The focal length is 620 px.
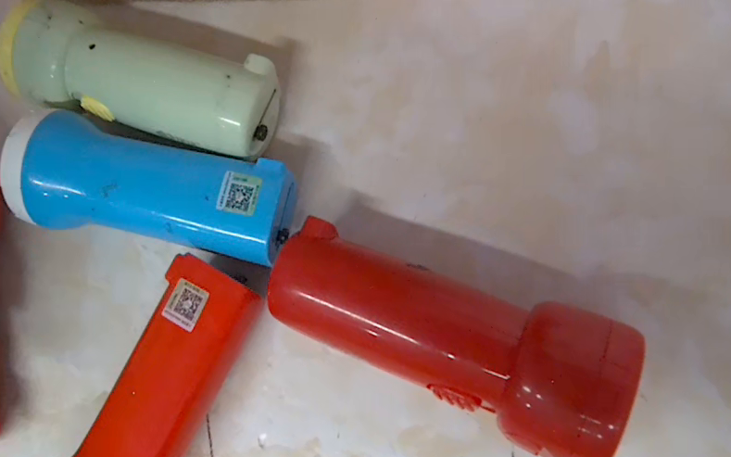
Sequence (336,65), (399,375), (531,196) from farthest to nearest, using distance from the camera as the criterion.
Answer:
(336,65) → (531,196) → (399,375)

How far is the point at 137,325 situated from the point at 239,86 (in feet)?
0.351

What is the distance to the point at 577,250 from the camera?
0.785 ft

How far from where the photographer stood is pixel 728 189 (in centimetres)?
23.5

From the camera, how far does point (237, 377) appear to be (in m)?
0.251

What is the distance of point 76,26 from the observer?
254 millimetres

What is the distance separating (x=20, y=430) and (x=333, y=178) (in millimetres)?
176

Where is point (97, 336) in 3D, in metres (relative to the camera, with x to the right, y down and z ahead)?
(-0.121, 0.045, 0.266)

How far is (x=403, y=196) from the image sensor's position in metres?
0.254

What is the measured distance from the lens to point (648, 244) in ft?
0.773

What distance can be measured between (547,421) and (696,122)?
0.394 ft

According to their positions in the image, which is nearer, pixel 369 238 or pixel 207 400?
pixel 207 400

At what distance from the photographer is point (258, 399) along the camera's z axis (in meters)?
0.248

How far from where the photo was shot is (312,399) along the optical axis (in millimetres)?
244

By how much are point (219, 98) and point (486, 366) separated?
136 millimetres

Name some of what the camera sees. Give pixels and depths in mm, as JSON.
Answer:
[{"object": "blue plastic flashlight", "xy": [141, 192], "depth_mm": 237}, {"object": "orange-red plastic flashlight", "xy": [141, 414], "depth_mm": 220}, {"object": "small white QR-code sticker", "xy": [190, 304], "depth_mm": 229}, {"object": "pale green plastic flashlight", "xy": [141, 82], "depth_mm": 247}, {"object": "bright red plastic flashlight", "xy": [449, 336], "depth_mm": 206}]

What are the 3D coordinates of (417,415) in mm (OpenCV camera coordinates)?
(18, 66, 237)

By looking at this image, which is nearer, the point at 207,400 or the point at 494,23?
the point at 207,400
